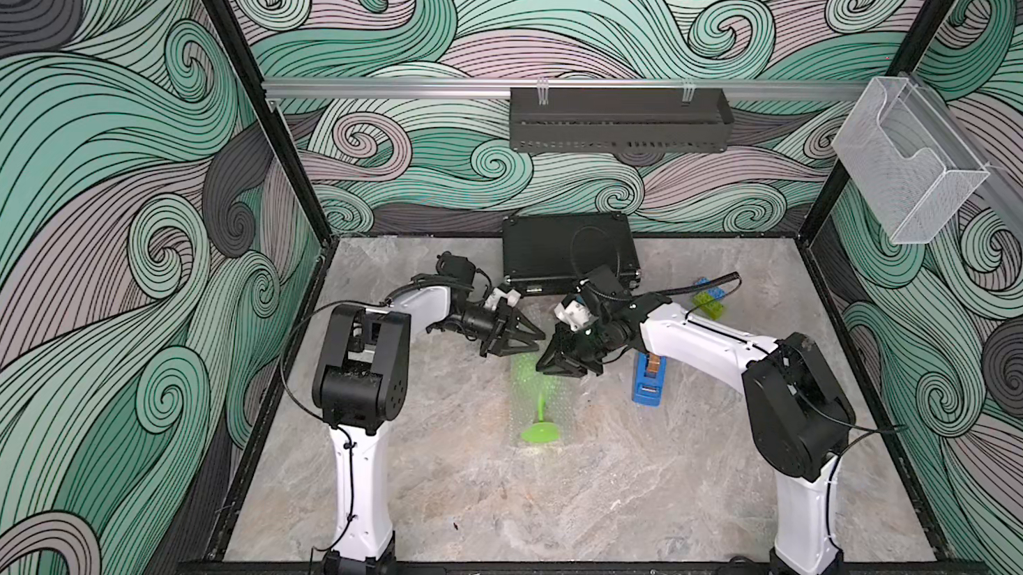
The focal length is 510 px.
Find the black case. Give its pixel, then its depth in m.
(572, 250), 0.798 m
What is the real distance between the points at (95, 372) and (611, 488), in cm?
75.4
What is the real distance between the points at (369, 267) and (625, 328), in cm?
71.0
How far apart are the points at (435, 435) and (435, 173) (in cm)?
57.5
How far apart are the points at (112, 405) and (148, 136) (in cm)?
37.6
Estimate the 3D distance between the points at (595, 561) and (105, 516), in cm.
67.3
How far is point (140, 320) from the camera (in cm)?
71.5
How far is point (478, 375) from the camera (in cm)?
99.4
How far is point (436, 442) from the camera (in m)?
0.91
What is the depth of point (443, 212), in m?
1.24
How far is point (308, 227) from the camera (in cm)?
121.3
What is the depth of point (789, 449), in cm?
51.6
